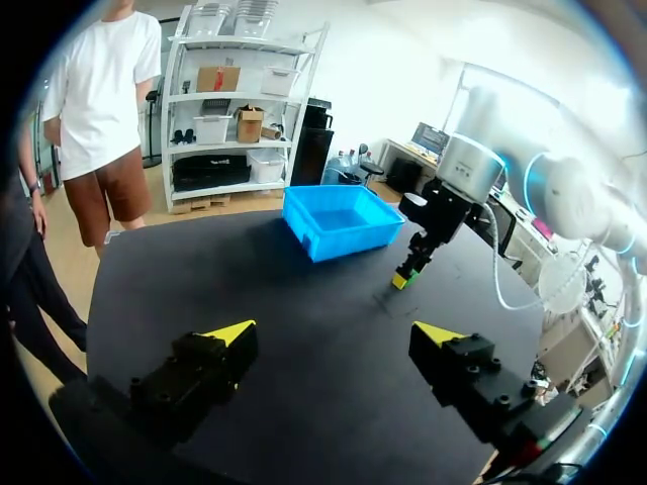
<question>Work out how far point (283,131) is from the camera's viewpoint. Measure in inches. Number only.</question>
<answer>68.7</answer>
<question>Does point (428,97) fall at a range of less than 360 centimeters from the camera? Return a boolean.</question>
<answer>True</answer>
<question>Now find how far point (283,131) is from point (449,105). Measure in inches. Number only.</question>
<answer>110.9</answer>
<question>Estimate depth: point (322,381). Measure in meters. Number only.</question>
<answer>0.228</answer>
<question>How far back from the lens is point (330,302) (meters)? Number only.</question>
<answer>0.329</answer>
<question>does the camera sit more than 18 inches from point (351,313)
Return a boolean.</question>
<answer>False</answer>
